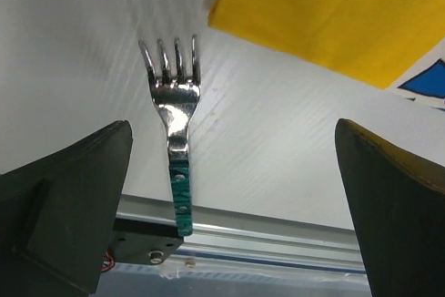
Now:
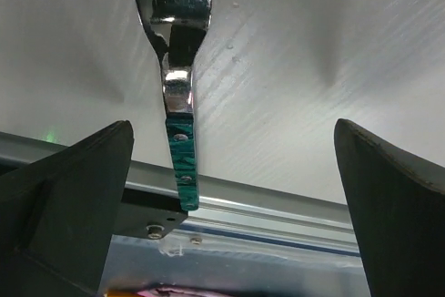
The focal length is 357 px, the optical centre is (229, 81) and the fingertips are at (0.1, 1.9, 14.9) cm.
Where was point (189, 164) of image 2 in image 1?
[186, 197]
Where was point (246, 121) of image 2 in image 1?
[228, 162]
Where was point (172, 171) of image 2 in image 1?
[172, 204]
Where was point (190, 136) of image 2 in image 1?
[186, 175]
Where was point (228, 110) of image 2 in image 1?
[214, 154]
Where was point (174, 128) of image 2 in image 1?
[175, 170]
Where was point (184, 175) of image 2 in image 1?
[181, 206]
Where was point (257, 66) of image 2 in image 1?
[232, 124]
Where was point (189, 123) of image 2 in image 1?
[186, 166]
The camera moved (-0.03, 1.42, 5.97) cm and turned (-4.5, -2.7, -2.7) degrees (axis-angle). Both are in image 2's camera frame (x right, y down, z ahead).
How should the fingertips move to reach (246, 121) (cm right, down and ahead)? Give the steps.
Same point in image 1: (228, 162)
Lens distortion: small
Without the rotation = (228, 162) rotated by (4.5, 2.7, 2.7) degrees = (242, 133)
Disparity in y = 133 - 121 = 12 px
Pixels from centre = 133 - 81 = 52 px
Depth = (focal length · move down - pixels from centre · move ahead) / disparity = (357 · 1.42 - 52 · 5.97) / 12 = (506.94 - 310.44) / 12 = 196.5 / 12 = 16.4 cm
Right of the camera = (x - centre x) · depth / focal length = (246 - 229) · 16.4 / 357 = 0.8 cm
Down from the camera = (y - centre y) · depth / focal length = (121 - 81) · 16.4 / 357 = 1.8 cm
From the fingertips = (right, down, depth) - fingertips = (0.8, 1.8, 16.4) - (0.1, 1.9, 14.9) = (0.7, -0.1, 1.5) cm
Between the fingers? maybe
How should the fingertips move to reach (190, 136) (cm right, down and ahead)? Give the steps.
Same point in image 1: (186, 175)
Lens distortion: small, but the shift is too small to rely on once the turn is undone
Depth by eye ≈ 16.0 cm
Right of the camera = (x - centre x) · depth / focal length = (190 - 229) · 16.0 / 357 = -1.7 cm
Down from the camera = (y - centre y) · depth / focal length = (136 - 81) · 16.0 / 357 = 2.5 cm
From the fingertips = (right, down, depth) - fingertips = (-1.7, 2.5, 16.0) - (0.1, 1.9, 14.9) = (-1.8, 0.6, 1.1) cm
Between the fingers? maybe
